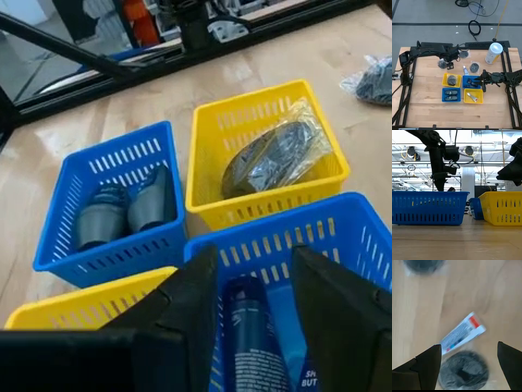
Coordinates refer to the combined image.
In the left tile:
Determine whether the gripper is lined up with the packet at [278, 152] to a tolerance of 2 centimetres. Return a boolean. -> False
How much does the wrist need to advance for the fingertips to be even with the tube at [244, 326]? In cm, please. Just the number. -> 6.3
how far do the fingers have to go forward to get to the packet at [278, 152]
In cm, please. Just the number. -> 18.4
